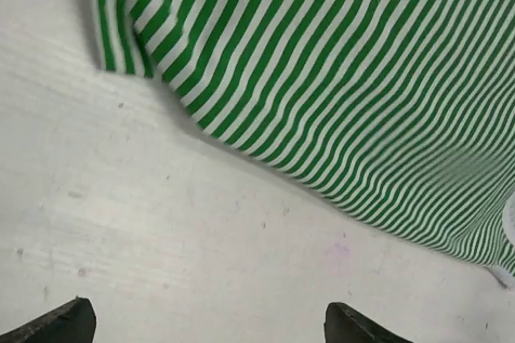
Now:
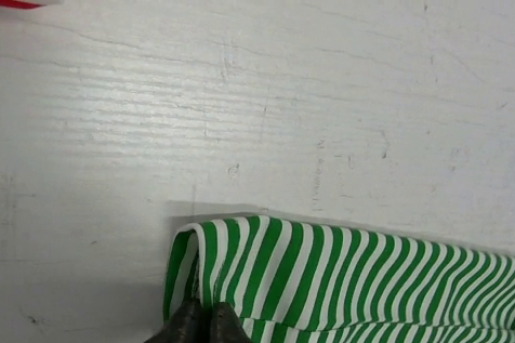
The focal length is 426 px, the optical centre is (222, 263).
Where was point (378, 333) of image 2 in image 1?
out of view
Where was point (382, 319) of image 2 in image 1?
out of view
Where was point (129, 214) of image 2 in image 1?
out of view
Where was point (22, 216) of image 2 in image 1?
out of view
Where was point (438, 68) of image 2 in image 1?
out of view
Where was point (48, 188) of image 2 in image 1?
out of view
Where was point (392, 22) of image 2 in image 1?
out of view
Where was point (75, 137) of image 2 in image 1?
out of view
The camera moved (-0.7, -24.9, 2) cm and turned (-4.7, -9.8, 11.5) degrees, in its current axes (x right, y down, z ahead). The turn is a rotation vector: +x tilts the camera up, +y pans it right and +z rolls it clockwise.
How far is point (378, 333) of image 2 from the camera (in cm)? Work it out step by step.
Match in image 1: out of view, so can't triangulate
Depth ≈ 19.7 cm
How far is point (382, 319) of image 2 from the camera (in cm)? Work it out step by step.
Match in image 1: out of view, so can't triangulate
Depth ≈ 19.5 cm
